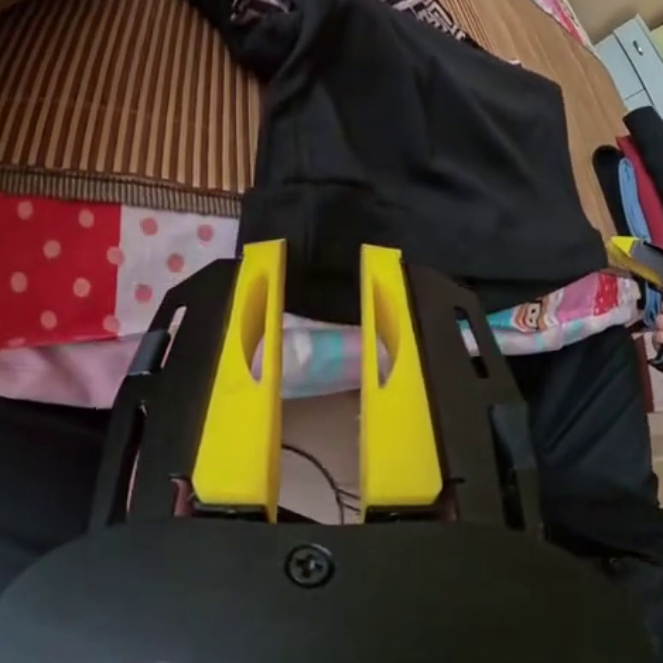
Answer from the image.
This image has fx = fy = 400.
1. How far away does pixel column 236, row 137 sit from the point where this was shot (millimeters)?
Approximately 225 mm.
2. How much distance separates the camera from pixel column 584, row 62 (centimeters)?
Somewhere near 93.0 cm.
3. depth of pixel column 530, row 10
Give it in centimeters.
Roughly 77.0 cm from the viewpoint.
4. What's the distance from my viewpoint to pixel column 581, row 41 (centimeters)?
102.8 cm, roughly.
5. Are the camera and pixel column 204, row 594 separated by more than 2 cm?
Yes.
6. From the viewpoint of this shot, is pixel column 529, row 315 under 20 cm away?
No.
